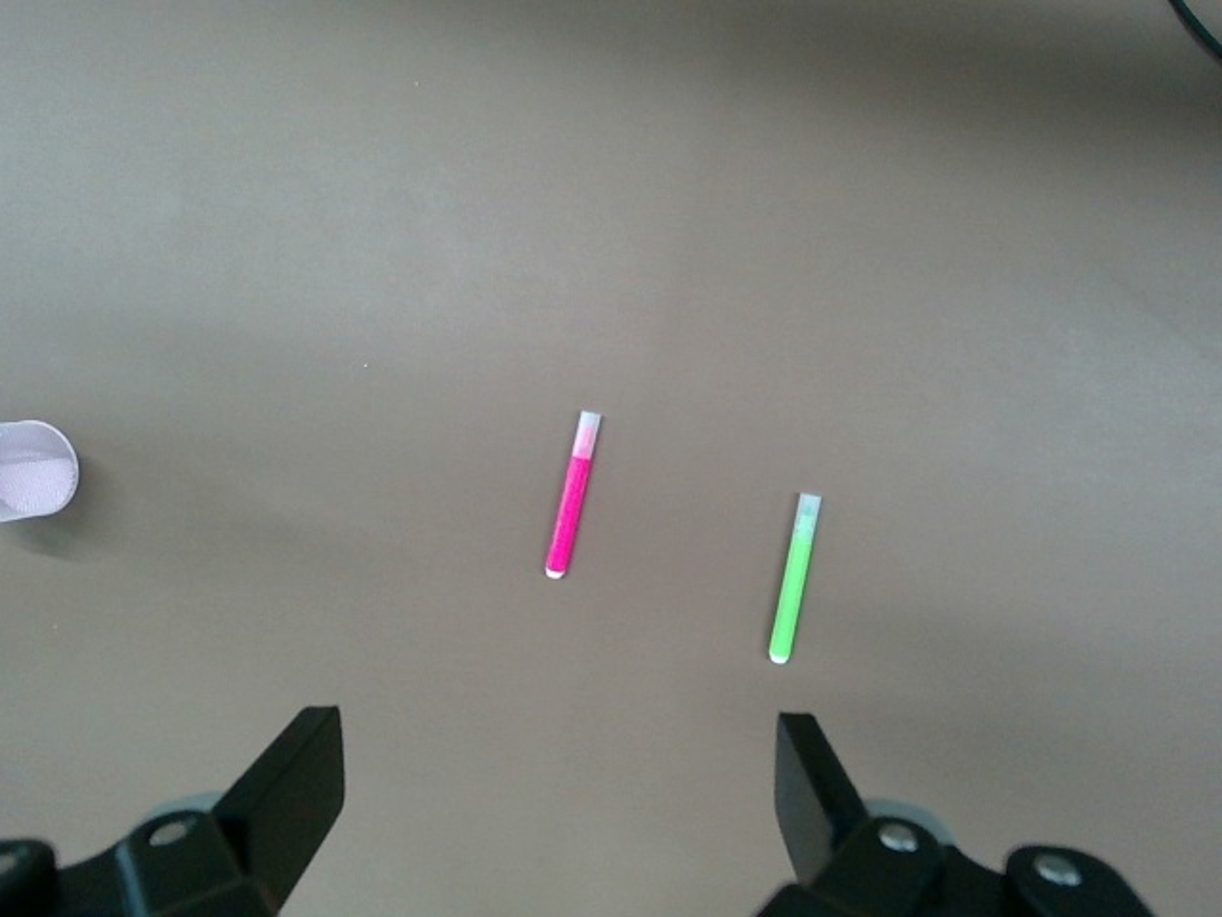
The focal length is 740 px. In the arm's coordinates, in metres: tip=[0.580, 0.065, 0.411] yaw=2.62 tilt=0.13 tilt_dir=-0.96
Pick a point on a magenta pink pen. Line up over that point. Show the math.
Magenta pink pen: pixel (587, 428)
Spot straight below the gripper: (658, 504)
Gap right in the picture ≈ -0.055 m
Gap up in the picture ≈ 0.060 m
Picture right, in the arm's axes = (cos(yaw), sin(yaw)) = (cos(2.62), sin(2.62)) = (-0.867, 0.498)
Picture up, in the arm's axes = (-sin(yaw), cos(yaw)) = (-0.498, -0.867)
Move = gap right · picture right + gap up · picture up = -0.055 · (-0.867, 0.498) + 0.060 · (-0.498, -0.867) = (0.018, -0.079) m
New position = tip + move = (0.580, 0.065) + (0.018, -0.079) = (0.598, -0.014) m
Distance to move = √(0.018² + (-0.079)²) = 0.081 m
Already lined up (within 0.02 m)? 0.081 ≥ 0.02, so no
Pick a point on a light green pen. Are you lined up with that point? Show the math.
Light green pen: pixel (808, 501)
Spot straight below the gripper: (658, 504)
Gap right in the picture ≈ 0.113 m
Gap up in the picture ≈ 0.003 m
Picture right, in the arm's axes = (cos(yaw), sin(yaw)) = (cos(2.62), sin(2.62)) = (-0.867, 0.498)
Picture up, in the arm's axes = (-sin(yaw), cos(yaw)) = (-0.498, -0.867)
Move = gap right · picture right + gap up · picture up = 0.113 · (-0.867, 0.498) + 0.003 · (-0.498, -0.867) = (-0.099, 0.054) m
New position = tip + move = (0.580, 0.065) + (-0.099, 0.054) = (0.481, 0.119) m
Distance to move = √((-0.099)² + 0.054²) = 0.113 m
Lined up (within 0.02 m)? 0.113 ≥ 0.02, so no
